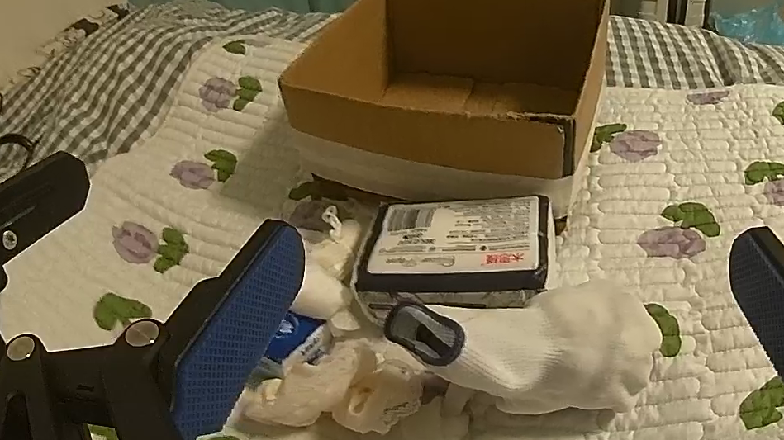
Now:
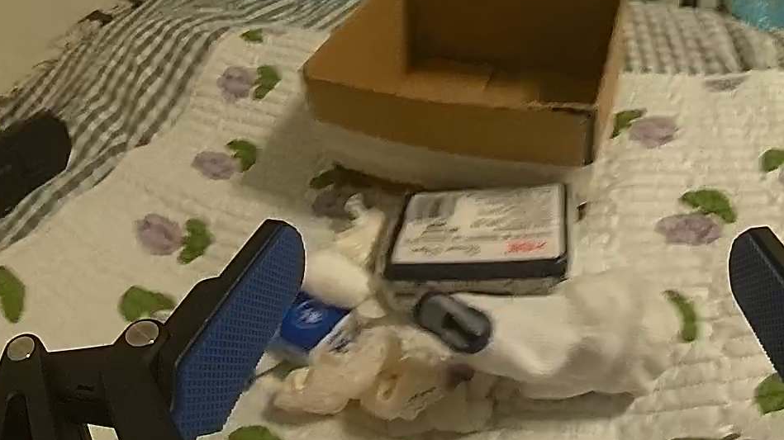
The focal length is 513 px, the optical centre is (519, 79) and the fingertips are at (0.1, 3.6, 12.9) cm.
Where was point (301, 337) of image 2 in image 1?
[275, 347]
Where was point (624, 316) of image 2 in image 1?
[602, 330]
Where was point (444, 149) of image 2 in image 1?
[422, 161]
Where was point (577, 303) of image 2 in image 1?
[554, 316]
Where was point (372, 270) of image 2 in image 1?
[346, 281]
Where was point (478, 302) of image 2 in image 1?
[453, 314]
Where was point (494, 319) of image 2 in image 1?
[469, 331]
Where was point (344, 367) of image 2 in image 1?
[315, 379]
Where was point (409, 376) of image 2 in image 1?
[382, 390]
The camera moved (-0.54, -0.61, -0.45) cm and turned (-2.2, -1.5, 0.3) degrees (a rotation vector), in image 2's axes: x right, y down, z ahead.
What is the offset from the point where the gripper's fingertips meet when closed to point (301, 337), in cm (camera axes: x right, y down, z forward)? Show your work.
Same point in image 1: (275, 347)
Lens distortion: too large to triangulate
Depth ≈ 25.4 cm
Right of the camera ≈ -12.8 cm
Down from the camera ≈ 15.2 cm
From the fingertips = (right, down, depth) - fingertips = (-12.8, 15.2, 25.4) - (0.1, 3.6, 12.9) = (-12.9, 11.6, 12.5) cm
Would the fingertips close on that exact spot? no
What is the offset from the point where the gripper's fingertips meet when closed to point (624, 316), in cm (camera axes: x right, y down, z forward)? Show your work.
Same point in image 1: (602, 330)
Lens distortion: too large to triangulate
Depth ≈ 22.6 cm
Right of the camera ≈ 5.1 cm
Down from the camera ≈ 11.5 cm
From the fingertips = (right, down, depth) - fingertips = (5.1, 11.5, 22.6) - (0.1, 3.6, 12.9) = (5.0, 7.9, 9.7) cm
Would the fingertips close on that exact spot? no
